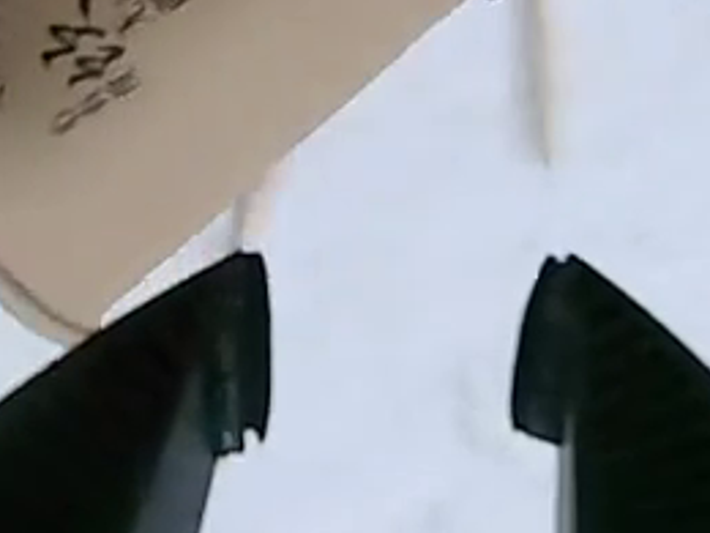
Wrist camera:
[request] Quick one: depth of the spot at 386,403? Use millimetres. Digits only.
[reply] 270
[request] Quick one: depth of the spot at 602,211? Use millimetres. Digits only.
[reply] 263
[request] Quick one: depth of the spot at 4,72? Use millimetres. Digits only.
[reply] 168
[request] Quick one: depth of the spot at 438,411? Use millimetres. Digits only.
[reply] 274
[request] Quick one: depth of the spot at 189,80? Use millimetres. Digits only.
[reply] 178
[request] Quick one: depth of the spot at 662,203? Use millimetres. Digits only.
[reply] 265
